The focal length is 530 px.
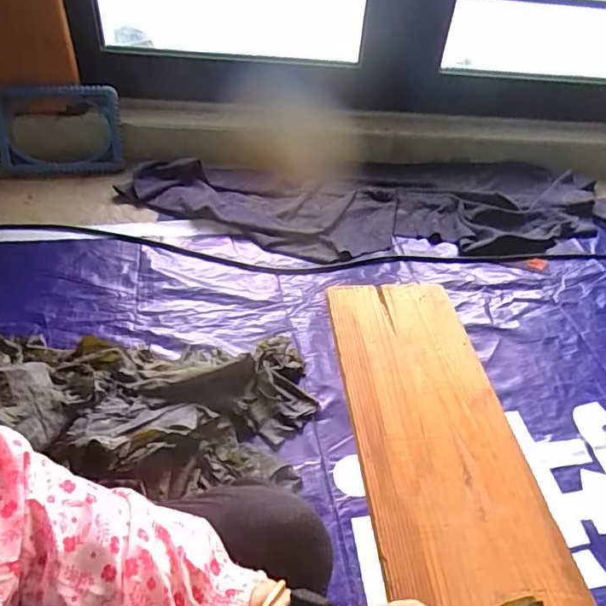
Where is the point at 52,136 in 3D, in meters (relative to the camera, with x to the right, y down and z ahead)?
(-0.742, -0.495, 1.585)

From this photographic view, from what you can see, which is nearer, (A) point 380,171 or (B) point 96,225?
(B) point 96,225

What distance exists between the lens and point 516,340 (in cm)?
121.9

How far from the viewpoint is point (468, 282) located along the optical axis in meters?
1.345

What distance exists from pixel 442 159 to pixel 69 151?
1177 millimetres

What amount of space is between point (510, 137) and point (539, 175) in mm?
155

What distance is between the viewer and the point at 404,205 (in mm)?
1563

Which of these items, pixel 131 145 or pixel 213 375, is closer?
pixel 213 375

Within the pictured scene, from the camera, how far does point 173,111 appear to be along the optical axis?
156.2 centimetres

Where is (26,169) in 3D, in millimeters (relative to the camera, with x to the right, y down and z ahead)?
(-778, -376, 1508)

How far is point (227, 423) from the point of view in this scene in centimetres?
95.7

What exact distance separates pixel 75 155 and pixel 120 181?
0.846 feet

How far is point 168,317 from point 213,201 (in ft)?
1.381

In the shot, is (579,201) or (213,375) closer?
(213,375)

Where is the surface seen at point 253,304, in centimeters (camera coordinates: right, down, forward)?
(-11.6, 0.3, 123.6)

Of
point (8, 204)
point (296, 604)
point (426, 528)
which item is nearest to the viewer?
point (296, 604)

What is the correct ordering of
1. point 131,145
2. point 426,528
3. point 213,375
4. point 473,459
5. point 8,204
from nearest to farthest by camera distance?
1. point 426,528
2. point 473,459
3. point 213,375
4. point 8,204
5. point 131,145

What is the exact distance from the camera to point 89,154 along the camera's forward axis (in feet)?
5.291

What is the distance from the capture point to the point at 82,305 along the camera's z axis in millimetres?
1178

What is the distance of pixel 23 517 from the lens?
28.1 cm

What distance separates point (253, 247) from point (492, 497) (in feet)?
3.305

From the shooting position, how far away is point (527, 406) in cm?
107.7

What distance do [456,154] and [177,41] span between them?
0.995 meters
